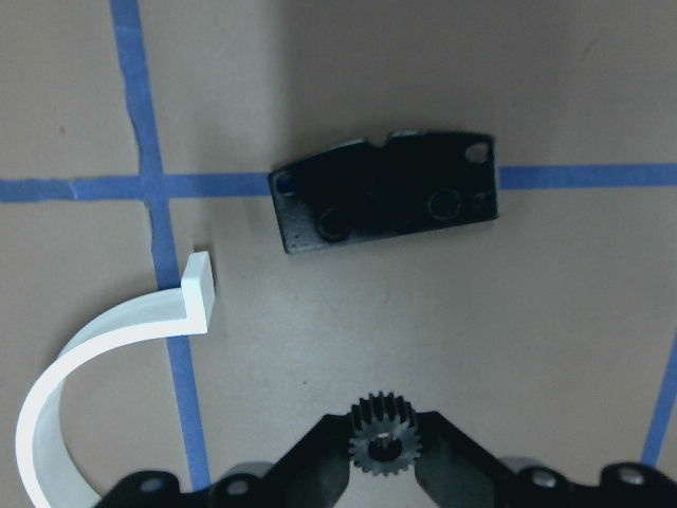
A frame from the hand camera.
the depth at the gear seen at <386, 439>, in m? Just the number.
0.141
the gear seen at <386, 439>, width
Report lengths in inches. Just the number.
0.7
